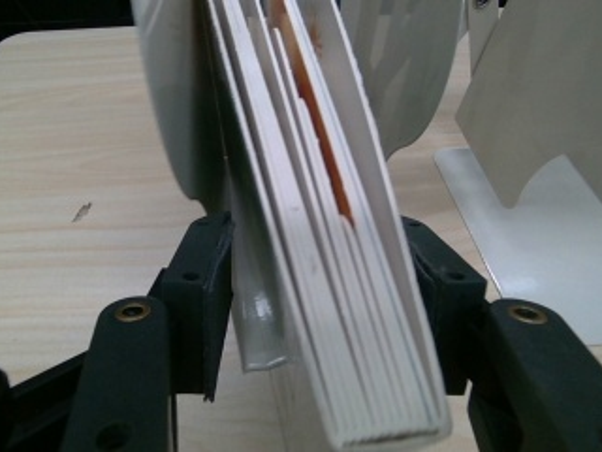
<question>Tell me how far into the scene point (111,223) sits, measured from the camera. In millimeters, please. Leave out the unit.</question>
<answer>226</answer>
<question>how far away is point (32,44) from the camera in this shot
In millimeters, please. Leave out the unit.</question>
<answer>335</answer>
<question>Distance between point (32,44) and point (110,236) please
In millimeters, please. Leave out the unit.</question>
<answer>236</answer>
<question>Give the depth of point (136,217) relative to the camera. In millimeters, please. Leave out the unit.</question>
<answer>230</answer>
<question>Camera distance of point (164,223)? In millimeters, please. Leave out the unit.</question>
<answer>229</answer>
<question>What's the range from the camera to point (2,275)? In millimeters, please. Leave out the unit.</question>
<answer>202</answer>
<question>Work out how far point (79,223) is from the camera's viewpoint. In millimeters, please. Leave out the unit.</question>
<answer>225</answer>
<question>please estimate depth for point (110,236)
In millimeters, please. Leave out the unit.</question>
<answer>220</answer>
